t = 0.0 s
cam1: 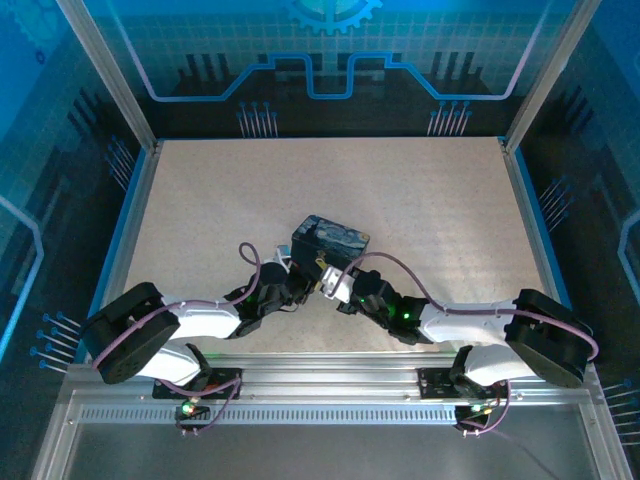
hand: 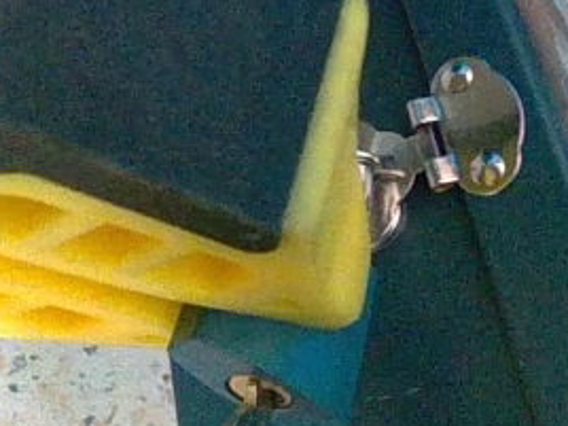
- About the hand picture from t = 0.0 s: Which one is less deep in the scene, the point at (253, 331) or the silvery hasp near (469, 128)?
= point at (253, 331)
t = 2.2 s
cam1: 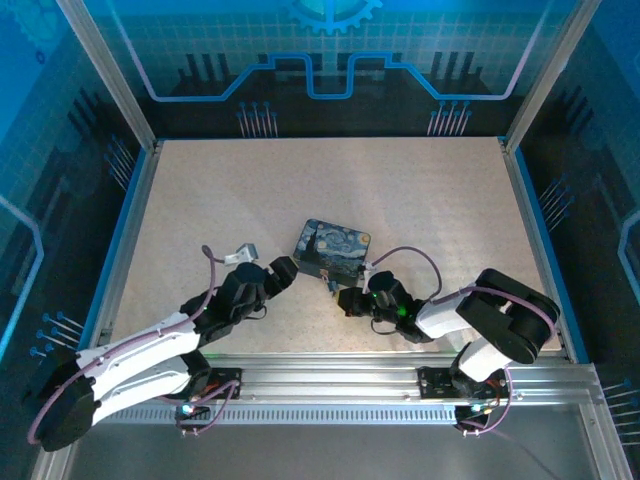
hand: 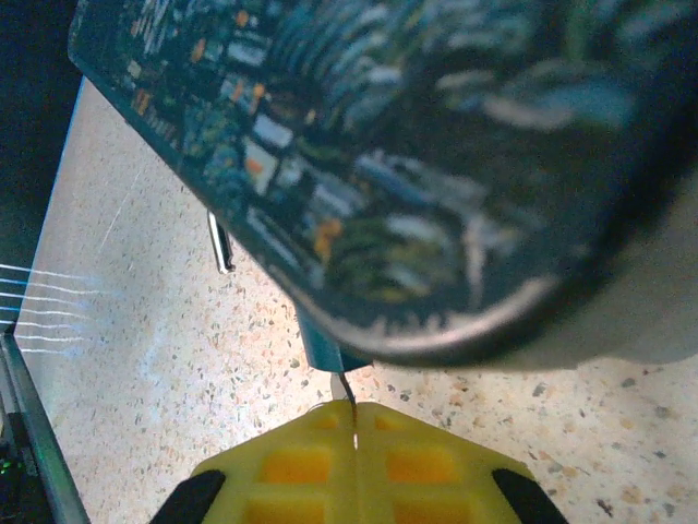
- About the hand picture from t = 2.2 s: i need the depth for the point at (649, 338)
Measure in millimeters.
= 76
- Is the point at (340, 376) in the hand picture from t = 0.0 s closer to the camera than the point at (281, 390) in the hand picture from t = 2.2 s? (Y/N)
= Y
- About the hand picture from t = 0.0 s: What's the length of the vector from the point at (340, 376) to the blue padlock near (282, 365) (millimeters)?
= 11
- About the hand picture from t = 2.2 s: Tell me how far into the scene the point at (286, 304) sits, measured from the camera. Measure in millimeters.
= 152
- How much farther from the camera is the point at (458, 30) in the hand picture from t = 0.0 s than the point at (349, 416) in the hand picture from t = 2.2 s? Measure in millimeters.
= 46
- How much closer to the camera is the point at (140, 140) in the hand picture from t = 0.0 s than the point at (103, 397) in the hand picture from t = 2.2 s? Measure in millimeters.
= 200
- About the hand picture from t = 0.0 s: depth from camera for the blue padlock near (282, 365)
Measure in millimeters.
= 100
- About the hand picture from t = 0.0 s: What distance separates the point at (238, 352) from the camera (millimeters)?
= 97
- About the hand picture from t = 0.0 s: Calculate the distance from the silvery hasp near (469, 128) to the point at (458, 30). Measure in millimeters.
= 17
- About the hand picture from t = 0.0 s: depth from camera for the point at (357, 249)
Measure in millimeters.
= 99
